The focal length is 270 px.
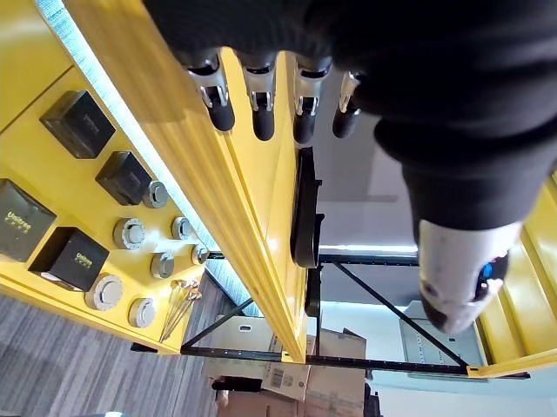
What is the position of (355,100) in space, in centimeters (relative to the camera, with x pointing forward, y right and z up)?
(6.6, 1.7, 3.0)

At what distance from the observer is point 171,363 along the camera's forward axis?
130.2 cm

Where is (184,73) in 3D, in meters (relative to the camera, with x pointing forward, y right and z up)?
(0.126, -0.046, 0.070)

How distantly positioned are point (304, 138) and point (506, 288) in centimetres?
101.5

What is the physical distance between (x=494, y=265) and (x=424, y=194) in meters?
0.026

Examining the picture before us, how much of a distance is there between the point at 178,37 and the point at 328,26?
1.80 inches

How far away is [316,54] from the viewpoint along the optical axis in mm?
67

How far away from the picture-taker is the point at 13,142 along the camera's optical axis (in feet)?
1.552

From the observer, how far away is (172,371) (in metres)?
1.310

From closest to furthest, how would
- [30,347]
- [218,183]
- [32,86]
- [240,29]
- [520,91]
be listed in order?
[520,91]
[240,29]
[218,183]
[32,86]
[30,347]

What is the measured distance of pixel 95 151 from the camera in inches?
23.45

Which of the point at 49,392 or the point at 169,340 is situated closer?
the point at 49,392

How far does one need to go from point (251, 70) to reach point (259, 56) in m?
0.020

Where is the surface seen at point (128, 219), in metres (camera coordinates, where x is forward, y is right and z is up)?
(0.722, -0.414, 0.010)

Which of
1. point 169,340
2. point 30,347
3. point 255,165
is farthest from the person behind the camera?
point 169,340

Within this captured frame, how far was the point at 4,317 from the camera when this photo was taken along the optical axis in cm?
62.0

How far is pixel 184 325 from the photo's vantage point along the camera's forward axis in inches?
40.35

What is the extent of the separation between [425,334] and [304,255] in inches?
31.98

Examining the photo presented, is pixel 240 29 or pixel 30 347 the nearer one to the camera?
pixel 240 29

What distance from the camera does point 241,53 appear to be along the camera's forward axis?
0.084 metres

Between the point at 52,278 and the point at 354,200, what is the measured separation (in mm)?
1117

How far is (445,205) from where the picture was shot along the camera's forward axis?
0.197ft
